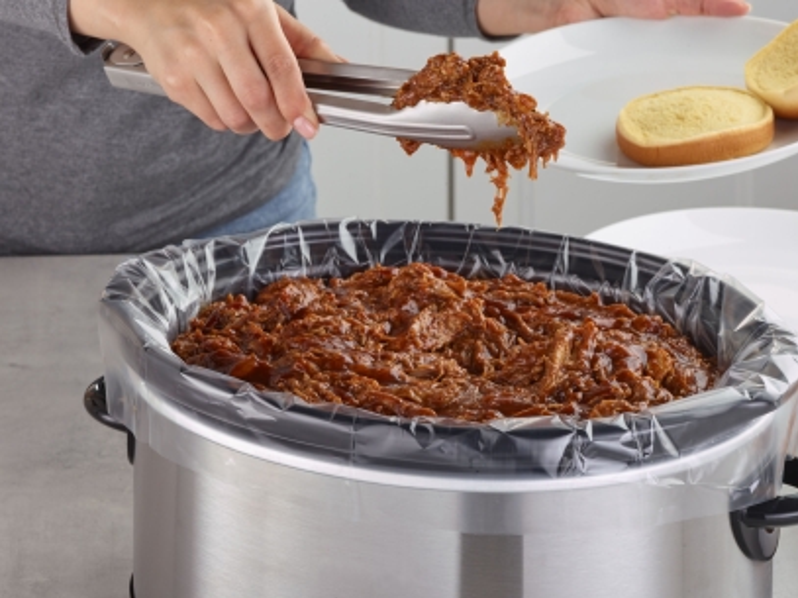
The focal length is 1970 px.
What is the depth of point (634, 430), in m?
0.852
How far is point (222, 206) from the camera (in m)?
1.533
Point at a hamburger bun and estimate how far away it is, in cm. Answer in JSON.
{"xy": [695, 126], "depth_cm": 121.3}
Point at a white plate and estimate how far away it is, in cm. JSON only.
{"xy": [640, 69], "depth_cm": 131.9}
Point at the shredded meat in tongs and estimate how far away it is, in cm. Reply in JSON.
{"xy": [493, 99], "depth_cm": 100.3}
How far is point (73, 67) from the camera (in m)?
1.442
